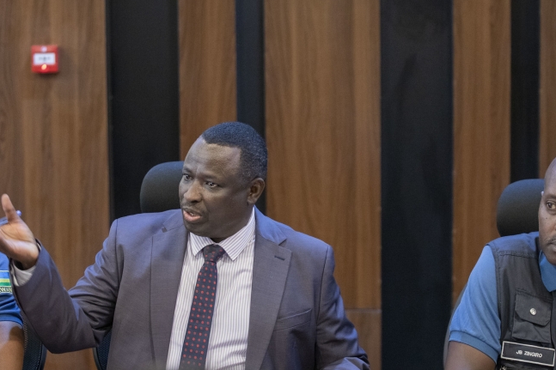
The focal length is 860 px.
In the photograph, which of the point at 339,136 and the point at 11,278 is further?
the point at 339,136

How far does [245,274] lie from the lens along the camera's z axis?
2544 millimetres

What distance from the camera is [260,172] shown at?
106 inches

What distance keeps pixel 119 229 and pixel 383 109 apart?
1931 mm

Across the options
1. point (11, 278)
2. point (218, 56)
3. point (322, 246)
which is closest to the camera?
point (11, 278)

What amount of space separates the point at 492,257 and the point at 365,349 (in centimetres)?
185

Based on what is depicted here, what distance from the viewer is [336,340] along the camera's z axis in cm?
254

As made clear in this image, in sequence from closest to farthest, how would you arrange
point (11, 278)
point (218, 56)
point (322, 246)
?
point (11, 278) < point (322, 246) < point (218, 56)

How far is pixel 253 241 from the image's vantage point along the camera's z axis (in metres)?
2.61

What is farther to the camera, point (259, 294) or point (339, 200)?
point (339, 200)

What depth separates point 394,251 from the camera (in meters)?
4.24

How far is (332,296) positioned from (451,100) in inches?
74.5

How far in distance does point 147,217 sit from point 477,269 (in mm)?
1009

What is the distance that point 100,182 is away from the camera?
420 centimetres

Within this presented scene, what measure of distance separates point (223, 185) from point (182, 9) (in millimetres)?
1849

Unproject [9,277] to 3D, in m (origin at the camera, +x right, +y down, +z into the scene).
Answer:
(-0.74, 0.26, 2.31)

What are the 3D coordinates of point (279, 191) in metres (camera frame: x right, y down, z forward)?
(0.01, 0.03, 4.19)

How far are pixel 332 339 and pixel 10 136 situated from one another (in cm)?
234

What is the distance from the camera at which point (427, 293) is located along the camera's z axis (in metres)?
4.24

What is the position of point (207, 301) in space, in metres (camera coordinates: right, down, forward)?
(-0.21, 0.34, 2.48)

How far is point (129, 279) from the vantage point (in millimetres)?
2520

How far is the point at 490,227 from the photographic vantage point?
4.17 metres
